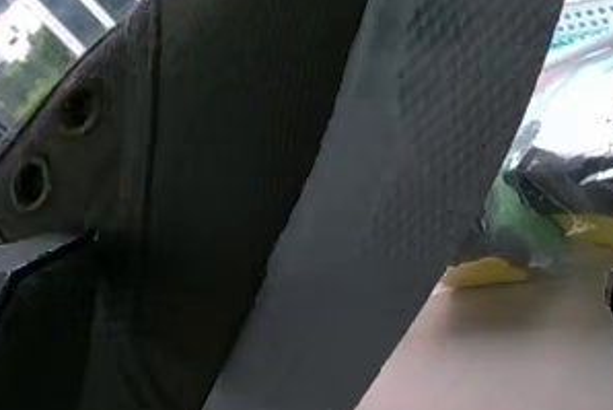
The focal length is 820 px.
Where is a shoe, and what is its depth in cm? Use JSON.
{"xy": [381, 73], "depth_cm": 9.0}
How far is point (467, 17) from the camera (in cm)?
8.7
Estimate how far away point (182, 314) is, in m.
0.107
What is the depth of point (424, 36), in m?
0.088
